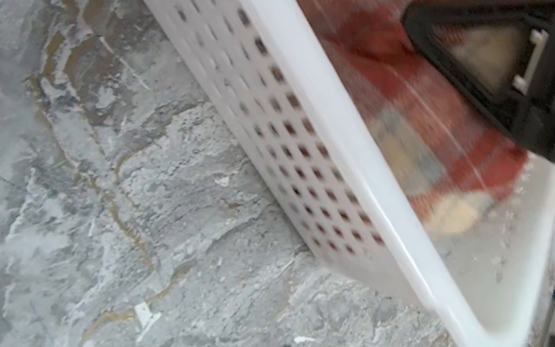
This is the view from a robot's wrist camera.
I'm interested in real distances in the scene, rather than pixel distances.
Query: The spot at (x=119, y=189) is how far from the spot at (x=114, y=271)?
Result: Around 2.8 centimeters.
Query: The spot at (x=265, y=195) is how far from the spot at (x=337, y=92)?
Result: Around 10.4 centimeters.
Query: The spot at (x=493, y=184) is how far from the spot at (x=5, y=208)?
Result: Around 19.2 centimeters.
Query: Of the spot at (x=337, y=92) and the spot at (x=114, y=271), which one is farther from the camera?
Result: The spot at (x=114, y=271).
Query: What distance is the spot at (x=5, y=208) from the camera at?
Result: Around 19.1 centimeters.
